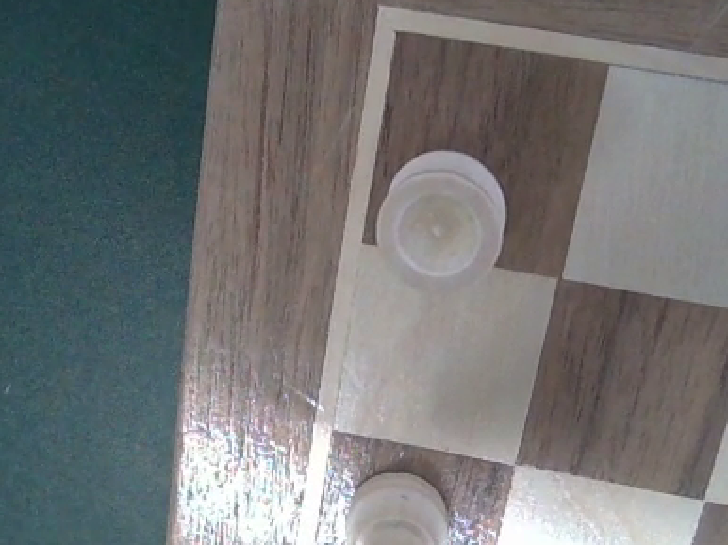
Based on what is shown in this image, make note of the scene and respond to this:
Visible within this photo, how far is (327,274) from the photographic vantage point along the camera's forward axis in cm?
11.4

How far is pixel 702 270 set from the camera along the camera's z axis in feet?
0.351

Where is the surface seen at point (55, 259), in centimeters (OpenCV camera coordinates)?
(-6.0, -0.2, 14.5)

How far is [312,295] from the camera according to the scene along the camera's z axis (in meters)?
0.115

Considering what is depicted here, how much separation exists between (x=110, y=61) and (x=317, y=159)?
52 mm

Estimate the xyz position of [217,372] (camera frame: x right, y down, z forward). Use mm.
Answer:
(-24, 16, 119)

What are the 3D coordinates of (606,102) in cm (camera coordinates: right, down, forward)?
(3.4, -2.4, 10.5)

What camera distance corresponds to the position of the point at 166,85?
0.137m

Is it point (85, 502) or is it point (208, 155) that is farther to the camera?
point (85, 502)

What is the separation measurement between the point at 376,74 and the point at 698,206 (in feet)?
0.163

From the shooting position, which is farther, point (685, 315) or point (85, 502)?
point (85, 502)

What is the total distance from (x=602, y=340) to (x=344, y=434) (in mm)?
43

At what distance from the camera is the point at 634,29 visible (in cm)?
10.3

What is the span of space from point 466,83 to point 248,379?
56mm

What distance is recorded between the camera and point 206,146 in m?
0.114

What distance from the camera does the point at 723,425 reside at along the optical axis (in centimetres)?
11.0

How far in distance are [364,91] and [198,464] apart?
66 mm

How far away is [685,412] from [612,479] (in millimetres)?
15

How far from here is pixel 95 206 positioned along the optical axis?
142 millimetres

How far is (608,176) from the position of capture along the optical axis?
0.107 m

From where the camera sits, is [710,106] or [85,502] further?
[85,502]
